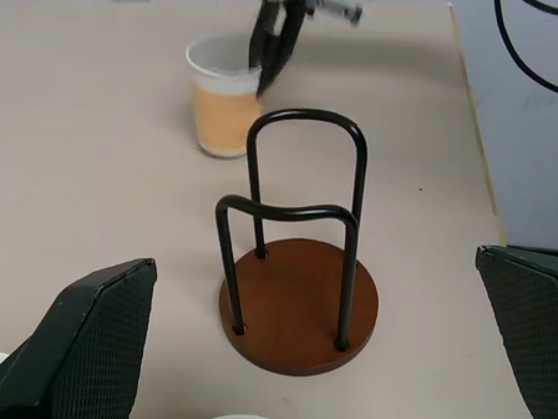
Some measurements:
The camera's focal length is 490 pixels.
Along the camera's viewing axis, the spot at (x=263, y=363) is 11.2 in out.
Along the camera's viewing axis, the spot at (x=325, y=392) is 10.9 in out.
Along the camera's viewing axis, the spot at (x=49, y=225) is 14.6 in out.
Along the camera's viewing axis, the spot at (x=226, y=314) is 11.9 in out.
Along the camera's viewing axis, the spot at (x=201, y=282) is 12.9 in out.
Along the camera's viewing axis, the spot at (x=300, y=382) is 11.1 in out.
